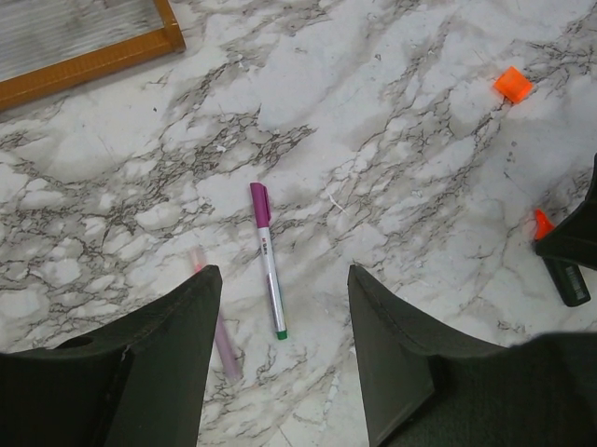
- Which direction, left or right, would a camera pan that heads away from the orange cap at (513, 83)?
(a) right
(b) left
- (b)
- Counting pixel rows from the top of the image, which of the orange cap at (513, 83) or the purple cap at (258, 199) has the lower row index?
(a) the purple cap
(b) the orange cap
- (b)
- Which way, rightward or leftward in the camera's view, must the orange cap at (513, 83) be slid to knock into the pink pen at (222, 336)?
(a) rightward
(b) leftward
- (b)
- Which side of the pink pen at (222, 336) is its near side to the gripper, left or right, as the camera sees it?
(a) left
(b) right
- (b)
